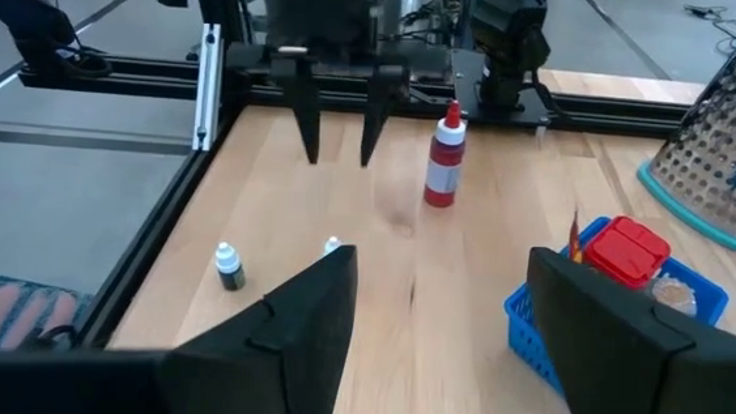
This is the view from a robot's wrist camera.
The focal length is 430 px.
**Pushing the white cap @ 228,260 from its right side in the image, would it travel toward the edge or the middle of the photo?**
the edge

**If the arm must stay on the far side of the white cap @ 228,260 from the red-capped bottle @ 449,139, which side of the white cap @ 228,260 should it be on, right or left?**
left

